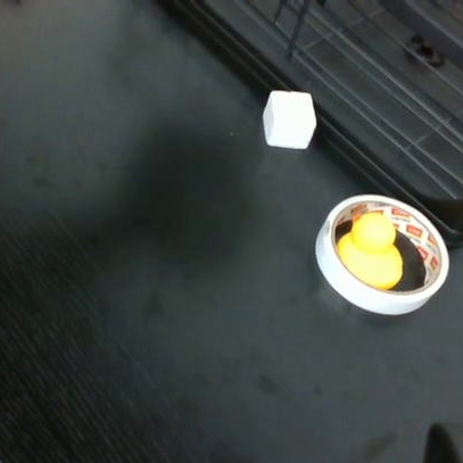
**Question:** How wide is the white cube, so I know how far to open the claw? Answer in mm.
**Answer:** 45

**Question:** What's the length of the vector from the tape roll near (362, 294) to the yellow duck near (370, 251)? Answer in mm.
**Answer:** 31

**Question:** Find the distance between the yellow duck and the camera. Answer in mm.
**Answer:** 497

